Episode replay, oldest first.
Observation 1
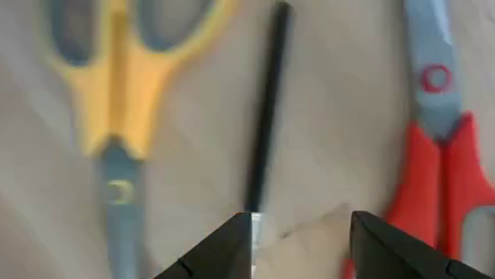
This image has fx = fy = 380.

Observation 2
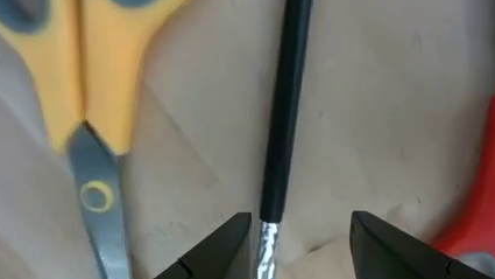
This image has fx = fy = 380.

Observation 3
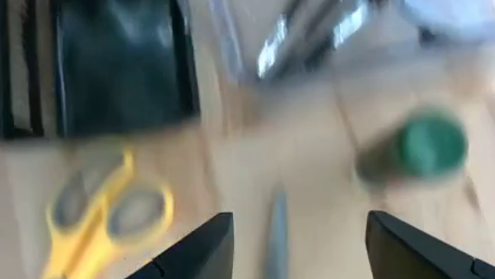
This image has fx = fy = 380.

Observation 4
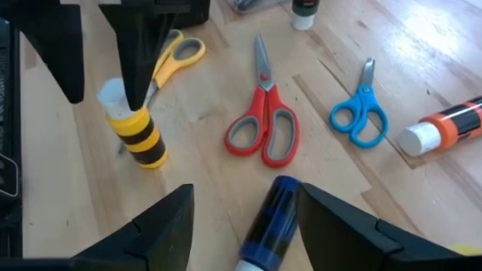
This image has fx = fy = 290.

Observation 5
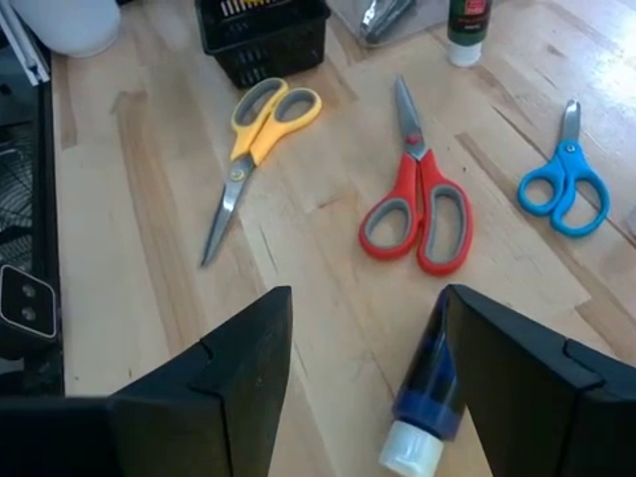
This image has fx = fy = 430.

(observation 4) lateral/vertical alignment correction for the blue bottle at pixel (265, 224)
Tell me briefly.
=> Jog 2.2cm right and 7.8cm down.
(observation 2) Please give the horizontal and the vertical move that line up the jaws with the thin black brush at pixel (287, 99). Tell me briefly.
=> Move 0.6cm left and 3.6cm up to align with the thin black brush at pixel (287, 99).
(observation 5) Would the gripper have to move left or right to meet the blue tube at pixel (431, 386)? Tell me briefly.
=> That's right.
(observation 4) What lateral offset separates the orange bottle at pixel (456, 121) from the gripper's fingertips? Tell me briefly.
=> 19.9cm right, approximately.
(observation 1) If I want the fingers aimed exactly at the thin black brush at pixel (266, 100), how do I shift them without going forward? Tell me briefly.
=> Go 1.3cm left and 2.7cm up.
